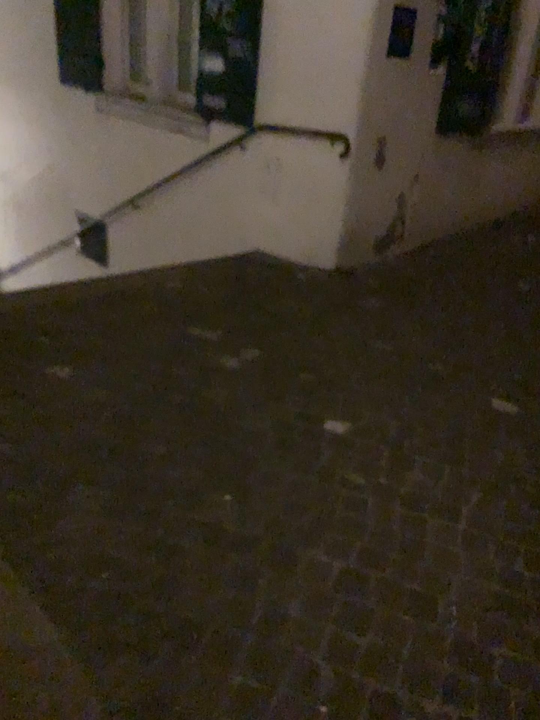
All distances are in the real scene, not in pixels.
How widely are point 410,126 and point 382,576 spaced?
344 centimetres

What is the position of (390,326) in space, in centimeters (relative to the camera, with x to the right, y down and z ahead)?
(67, -14, 332)

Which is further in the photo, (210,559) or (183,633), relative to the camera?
(210,559)

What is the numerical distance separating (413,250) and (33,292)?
2.82 metres

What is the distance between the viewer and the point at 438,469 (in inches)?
85.6

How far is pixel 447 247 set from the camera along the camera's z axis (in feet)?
16.0

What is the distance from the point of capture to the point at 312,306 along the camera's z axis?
3.49m

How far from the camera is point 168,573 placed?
164 centimetres

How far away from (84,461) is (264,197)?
2814 mm

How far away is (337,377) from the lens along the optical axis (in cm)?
273

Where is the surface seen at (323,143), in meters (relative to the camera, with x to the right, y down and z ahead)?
(0.35, -1.34, 3.87)

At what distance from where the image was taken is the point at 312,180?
4020 millimetres

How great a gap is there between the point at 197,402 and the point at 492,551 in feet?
3.98

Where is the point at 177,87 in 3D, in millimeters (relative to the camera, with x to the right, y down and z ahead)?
(-700, -2021, 4609)

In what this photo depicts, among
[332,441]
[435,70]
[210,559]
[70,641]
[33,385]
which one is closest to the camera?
[70,641]

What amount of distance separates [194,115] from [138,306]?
2035mm

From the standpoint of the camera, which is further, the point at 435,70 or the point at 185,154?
the point at 185,154

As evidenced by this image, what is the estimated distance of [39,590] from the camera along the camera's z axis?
1.57 metres

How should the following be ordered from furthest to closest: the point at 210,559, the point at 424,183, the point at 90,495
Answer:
the point at 424,183 > the point at 90,495 > the point at 210,559

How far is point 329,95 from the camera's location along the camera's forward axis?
148 inches

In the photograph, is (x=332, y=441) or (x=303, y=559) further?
(x=332, y=441)

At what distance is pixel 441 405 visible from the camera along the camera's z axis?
8.48 feet

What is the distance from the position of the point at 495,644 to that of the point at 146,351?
1.88 metres
